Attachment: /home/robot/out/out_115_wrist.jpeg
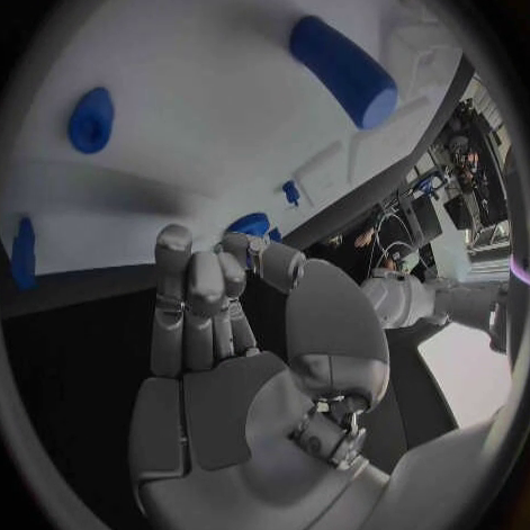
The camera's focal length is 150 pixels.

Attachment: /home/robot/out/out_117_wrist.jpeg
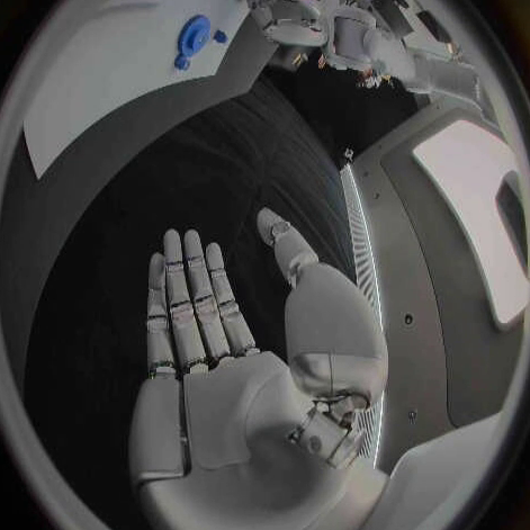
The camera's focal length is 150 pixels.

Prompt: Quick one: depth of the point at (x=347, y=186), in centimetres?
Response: Somewhere near 214.2 cm.

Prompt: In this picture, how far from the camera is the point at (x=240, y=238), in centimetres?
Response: 65.0 cm, roughly.

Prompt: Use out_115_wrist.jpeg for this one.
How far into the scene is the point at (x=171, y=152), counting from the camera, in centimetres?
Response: Its depth is about 5.9 cm.

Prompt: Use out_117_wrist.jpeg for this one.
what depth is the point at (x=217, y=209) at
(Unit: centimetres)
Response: That's 62.0 cm.

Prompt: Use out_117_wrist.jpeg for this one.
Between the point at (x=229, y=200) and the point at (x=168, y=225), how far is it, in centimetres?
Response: Roughly 30.0 cm.

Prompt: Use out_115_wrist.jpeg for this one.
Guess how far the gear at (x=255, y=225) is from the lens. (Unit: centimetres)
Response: Around 16.9 cm.

